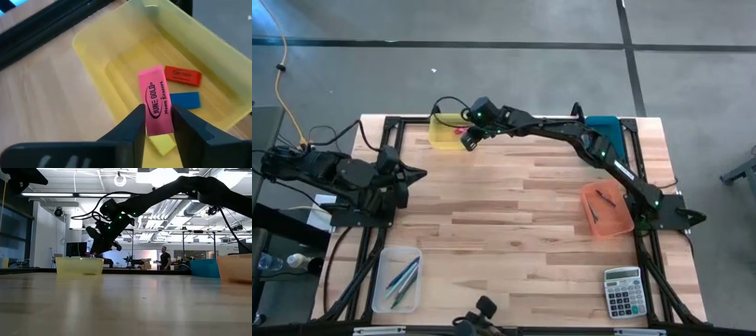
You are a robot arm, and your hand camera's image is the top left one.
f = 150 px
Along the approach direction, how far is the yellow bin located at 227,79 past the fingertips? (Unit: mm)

65

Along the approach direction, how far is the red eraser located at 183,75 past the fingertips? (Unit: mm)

96

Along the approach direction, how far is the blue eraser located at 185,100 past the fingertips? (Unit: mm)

73

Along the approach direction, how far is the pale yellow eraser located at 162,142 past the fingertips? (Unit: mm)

48

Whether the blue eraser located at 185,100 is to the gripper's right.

yes

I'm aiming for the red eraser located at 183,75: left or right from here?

right

